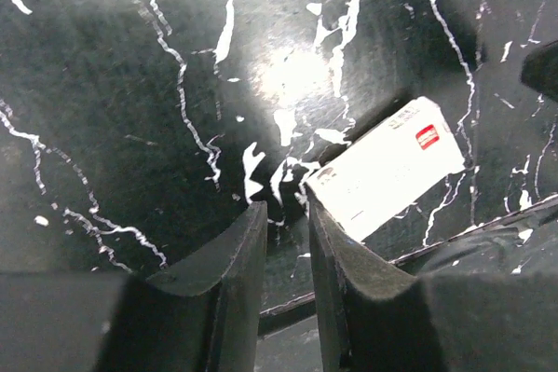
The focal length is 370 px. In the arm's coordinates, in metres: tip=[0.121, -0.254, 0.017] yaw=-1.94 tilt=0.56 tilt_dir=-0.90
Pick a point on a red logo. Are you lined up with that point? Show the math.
Red logo: pixel (427, 136)
Spot straight below the gripper: (283, 206)
Gap right in the picture ≈ 0.049 m
Gap up in the picture ≈ 0.033 m
Picture right, in the arm's axes = (cos(yaw), sin(yaw)) = (cos(-1.94), sin(-1.94)) = (-0.361, -0.933)
Picture up, in the arm's axes = (-sin(yaw), cos(yaw)) = (0.933, -0.361)
Move = gap right × picture right + gap up × picture up = 0.049 × (-0.361, -0.933) + 0.033 × (0.933, -0.361) = (0.013, -0.058) m
Target = tip + move = (0.121, -0.254) + (0.013, -0.058) = (0.134, -0.312) m
Distance to move = √(0.013² + (-0.058)²) = 0.059 m
Lined up (within 0.02 m)? 0.059 ≥ 0.02, so no
